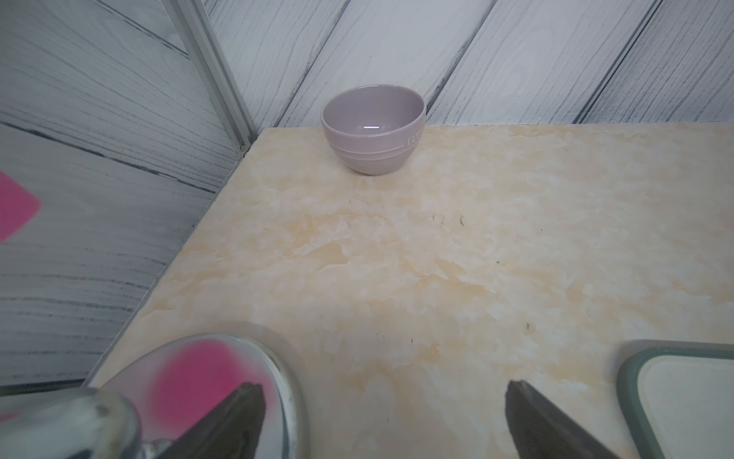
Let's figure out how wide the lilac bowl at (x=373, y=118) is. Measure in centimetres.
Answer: 9.8 centimetres
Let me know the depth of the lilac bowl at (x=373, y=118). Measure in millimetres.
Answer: 319 millimetres
